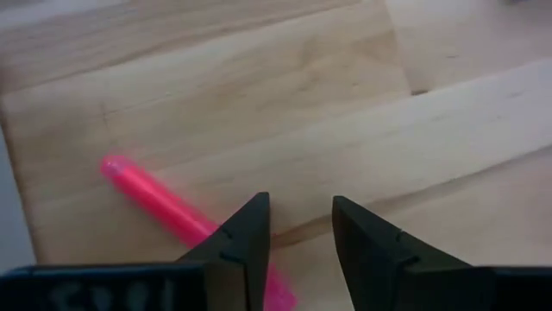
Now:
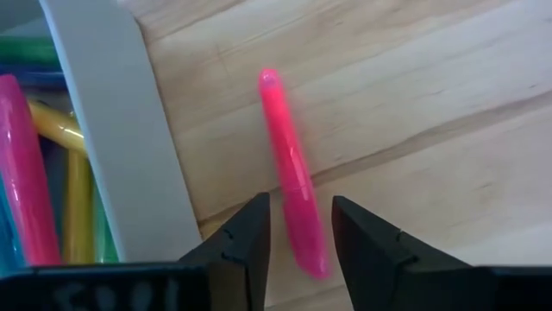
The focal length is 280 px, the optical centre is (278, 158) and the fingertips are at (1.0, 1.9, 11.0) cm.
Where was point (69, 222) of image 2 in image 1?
out of view
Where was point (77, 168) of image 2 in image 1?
out of view
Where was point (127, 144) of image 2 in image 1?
out of view
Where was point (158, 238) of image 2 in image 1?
out of view
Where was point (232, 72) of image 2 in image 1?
[117, 137]
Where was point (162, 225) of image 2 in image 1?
out of view
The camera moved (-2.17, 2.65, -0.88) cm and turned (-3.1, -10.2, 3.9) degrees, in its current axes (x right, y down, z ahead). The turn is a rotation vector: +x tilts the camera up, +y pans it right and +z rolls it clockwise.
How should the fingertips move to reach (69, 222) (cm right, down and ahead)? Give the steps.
Same point in image 1: out of view, so can't triangulate
Depth by eye ≈ 11.5 cm
Right of the camera = (x - centre x) × depth / focal length = (69 - 278) × 11.5 / 280 = -8.6 cm
Down from the camera = (y - centre y) × depth / focal length = (222 - 158) × 11.5 / 280 = 2.6 cm
From the fingertips = (right, down, depth) - fingertips = (-8.6, 2.6, 11.5) - (1.0, 1.9, 11.0) = (-9.6, 0.7, 0.5) cm
Between the fingers? no
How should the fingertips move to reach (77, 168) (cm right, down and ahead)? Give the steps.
Same point in image 1: out of view, so can't triangulate
Depth by eye ≈ 11.7 cm
Right of the camera = (x - centre x) × depth / focal length = (77 - 278) × 11.7 / 280 = -8.4 cm
Down from the camera = (y - centre y) × depth / focal length = (168 - 158) × 11.7 / 280 = 0.4 cm
From the fingertips = (right, down, depth) - fingertips = (-8.4, 0.4, 11.7) - (1.0, 1.9, 11.0) = (-9.4, -1.5, 0.7) cm
Between the fingers? no
